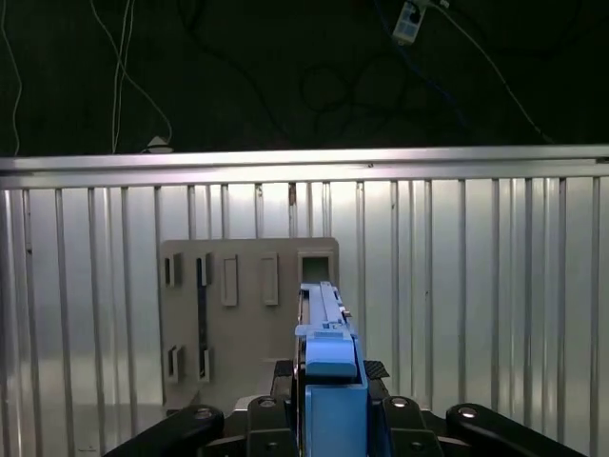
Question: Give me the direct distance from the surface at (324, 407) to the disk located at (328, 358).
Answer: 1.6 cm

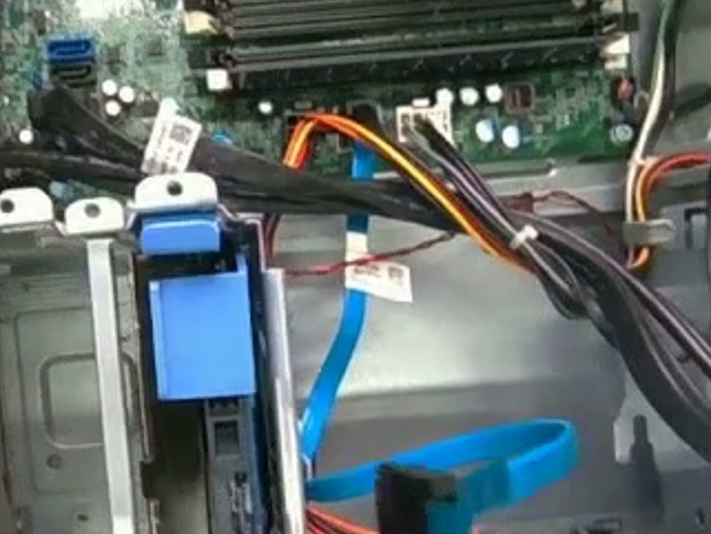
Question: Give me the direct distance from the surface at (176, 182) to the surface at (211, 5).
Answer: 14.6 cm

